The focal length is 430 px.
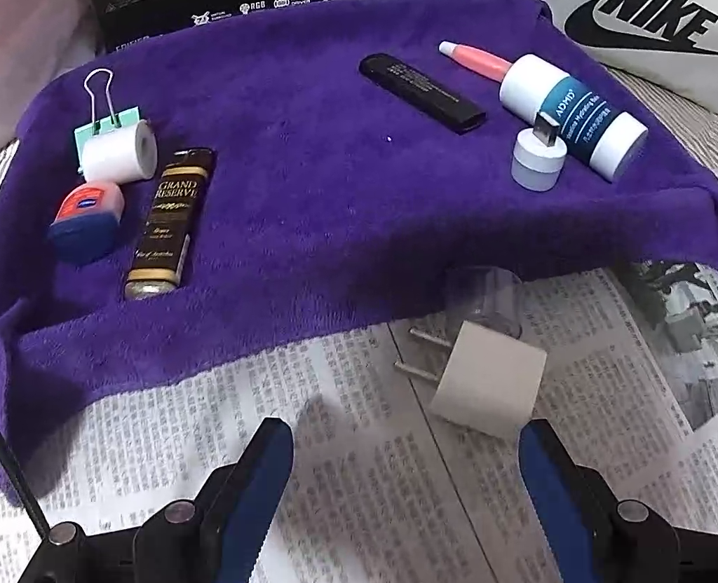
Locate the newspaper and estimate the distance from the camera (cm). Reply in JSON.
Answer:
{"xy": [342, 530], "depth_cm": 11.6}

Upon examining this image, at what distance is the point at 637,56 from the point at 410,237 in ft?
0.937

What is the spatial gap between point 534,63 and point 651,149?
0.244 ft

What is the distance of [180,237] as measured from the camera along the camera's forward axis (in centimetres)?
15.9

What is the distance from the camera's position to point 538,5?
0.227 metres

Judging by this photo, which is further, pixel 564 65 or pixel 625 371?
pixel 564 65

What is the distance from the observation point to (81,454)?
12.6cm

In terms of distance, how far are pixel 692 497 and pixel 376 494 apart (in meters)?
0.119

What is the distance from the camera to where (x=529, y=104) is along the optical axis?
18.8cm

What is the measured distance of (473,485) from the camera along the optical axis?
0.122m

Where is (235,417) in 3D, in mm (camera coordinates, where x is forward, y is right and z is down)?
(136, -42, 41)

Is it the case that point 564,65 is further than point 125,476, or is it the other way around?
point 564,65

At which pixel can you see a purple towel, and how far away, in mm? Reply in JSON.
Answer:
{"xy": [308, 179], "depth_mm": 185}

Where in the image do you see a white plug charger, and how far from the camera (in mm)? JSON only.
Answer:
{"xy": [486, 382], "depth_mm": 115}

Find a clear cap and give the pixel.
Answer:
(486, 298)

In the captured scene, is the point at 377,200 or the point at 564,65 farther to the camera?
the point at 564,65

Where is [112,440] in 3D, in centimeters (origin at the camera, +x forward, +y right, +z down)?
(13.0, -9.0, 5.1)

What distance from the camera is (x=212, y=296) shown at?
11.8 centimetres

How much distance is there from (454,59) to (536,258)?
17.0 centimetres

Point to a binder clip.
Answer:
(102, 120)

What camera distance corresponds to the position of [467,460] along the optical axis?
0.126 meters

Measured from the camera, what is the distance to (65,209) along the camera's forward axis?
157 mm
